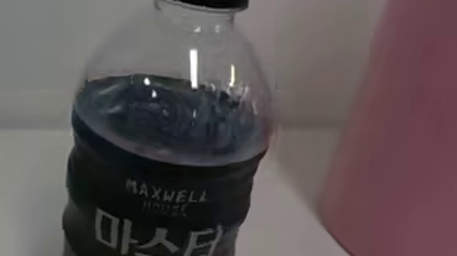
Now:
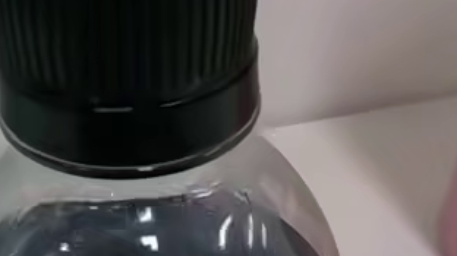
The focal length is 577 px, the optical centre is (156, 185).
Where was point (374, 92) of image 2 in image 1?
[282, 114]
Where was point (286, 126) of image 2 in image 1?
hidden
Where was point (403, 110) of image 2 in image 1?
[302, 130]
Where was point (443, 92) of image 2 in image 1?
[331, 122]
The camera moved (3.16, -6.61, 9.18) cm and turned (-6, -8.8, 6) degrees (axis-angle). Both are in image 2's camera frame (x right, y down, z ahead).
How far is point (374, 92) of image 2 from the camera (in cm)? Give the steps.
In image 1: (282, 114)
Lens distortion: small
With the camera's turn undone = (282, 114) rotated by (6, 8.8, -6) degrees = (370, 28)
Shift in y = 28 - 92 = -64 px
Pixels from centre = 28 - 185 = -157 px
Depth = (focal length * move down - pixels from centre * move ahead) / shift = (577 * (-6.61) - (-157) * 9.18) / (-64) = (-3813.97 - (-1441.26)) / (-64) = -2372.71 / (-64) = 37.1 cm
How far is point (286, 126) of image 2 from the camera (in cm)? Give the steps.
In image 1: hidden, so can't triangulate
Estimated depth ~ 36.1 cm
